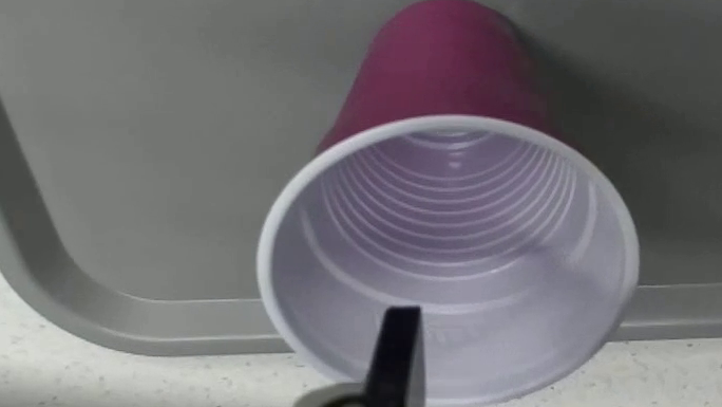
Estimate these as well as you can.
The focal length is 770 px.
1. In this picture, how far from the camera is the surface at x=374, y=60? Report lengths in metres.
0.236 metres.
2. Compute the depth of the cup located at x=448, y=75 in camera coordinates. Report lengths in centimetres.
18.5 centimetres.
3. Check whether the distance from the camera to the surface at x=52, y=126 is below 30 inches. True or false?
True.
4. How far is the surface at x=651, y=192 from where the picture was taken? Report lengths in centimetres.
30.8 centimetres.
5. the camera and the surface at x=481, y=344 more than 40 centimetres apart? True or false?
False.
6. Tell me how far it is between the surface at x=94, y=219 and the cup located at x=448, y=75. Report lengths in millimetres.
203 millimetres.
